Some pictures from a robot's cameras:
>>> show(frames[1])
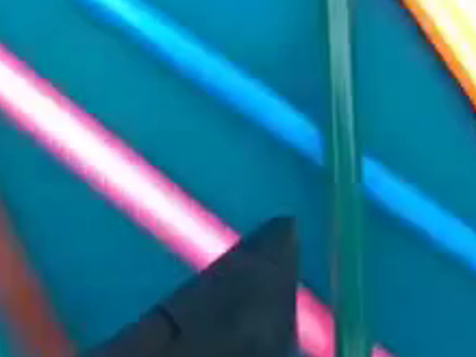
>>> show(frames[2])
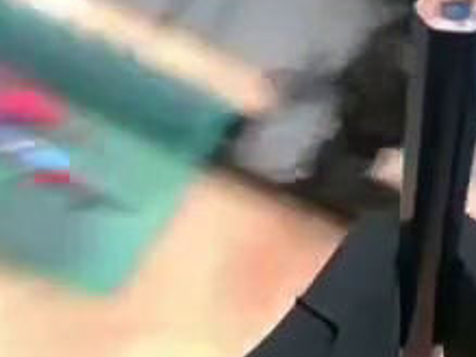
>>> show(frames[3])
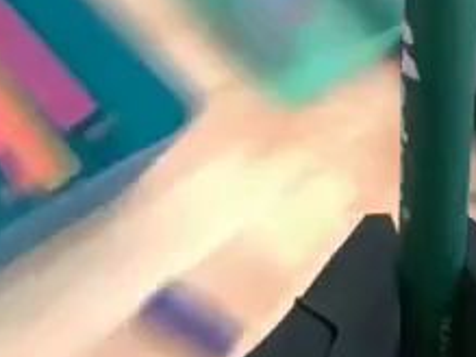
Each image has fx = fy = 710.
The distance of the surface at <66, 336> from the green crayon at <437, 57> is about 32 centimetres.
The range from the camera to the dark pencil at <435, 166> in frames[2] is 7 centimetres.
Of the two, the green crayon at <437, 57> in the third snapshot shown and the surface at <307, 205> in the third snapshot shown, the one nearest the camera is the green crayon at <437, 57> in the third snapshot shown.
